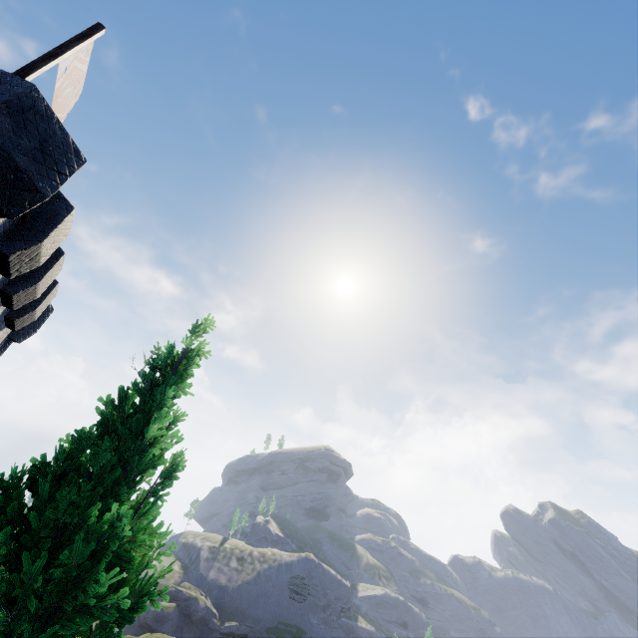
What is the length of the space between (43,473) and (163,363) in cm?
157

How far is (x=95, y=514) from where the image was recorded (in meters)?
2.75

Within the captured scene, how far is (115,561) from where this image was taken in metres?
3.25

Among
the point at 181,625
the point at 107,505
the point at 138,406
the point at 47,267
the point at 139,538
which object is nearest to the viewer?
the point at 107,505

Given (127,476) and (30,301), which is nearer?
(127,476)

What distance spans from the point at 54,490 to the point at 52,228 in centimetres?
659

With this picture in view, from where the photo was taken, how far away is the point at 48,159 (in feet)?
18.3

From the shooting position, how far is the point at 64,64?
306 inches

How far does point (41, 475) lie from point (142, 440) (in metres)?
0.88

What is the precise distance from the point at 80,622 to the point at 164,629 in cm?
10411

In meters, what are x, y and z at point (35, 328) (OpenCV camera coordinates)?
(-11.43, 0.38, 12.85)

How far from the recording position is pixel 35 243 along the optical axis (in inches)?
272

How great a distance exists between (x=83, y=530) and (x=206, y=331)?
2718 mm

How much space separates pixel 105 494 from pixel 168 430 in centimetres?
106

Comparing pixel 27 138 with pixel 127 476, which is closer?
pixel 127 476

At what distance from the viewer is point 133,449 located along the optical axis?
371cm

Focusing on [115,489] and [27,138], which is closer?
[115,489]

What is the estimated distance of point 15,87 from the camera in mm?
5102

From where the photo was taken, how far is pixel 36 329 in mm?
12898

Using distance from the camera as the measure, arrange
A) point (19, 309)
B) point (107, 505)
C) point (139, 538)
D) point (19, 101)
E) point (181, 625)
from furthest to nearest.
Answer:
1. point (181, 625)
2. point (19, 309)
3. point (19, 101)
4. point (139, 538)
5. point (107, 505)

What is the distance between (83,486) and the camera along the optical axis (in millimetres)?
2748

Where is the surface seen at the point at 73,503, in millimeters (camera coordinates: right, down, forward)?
(-2308, 1737, 2996)

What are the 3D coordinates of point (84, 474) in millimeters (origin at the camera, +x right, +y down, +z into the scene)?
(-2295, 1516, 3119)
